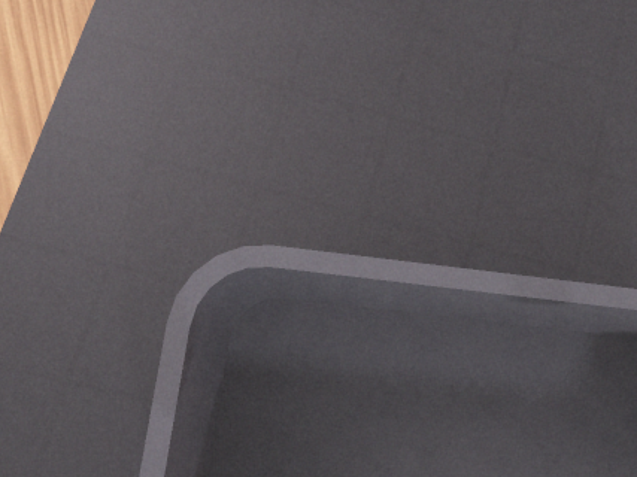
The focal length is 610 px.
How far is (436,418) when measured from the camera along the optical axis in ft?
0.749

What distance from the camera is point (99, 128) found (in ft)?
0.841

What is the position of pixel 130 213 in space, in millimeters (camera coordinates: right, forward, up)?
(-73, 249, 10)

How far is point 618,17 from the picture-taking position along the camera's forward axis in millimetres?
268

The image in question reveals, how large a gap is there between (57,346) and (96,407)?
0.027 metres

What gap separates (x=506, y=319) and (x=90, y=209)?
0.167 metres

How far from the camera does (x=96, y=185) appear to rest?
0.824ft

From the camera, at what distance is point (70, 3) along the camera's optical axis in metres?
0.269

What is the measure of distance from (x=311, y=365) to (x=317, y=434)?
0.025 m

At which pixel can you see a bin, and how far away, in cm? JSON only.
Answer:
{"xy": [464, 392], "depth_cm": 23.0}

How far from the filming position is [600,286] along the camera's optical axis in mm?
166

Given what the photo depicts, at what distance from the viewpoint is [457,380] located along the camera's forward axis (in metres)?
0.231

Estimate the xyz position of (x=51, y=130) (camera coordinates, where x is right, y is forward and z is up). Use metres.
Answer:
(-0.106, 0.256, 0.043)

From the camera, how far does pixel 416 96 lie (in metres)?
0.259
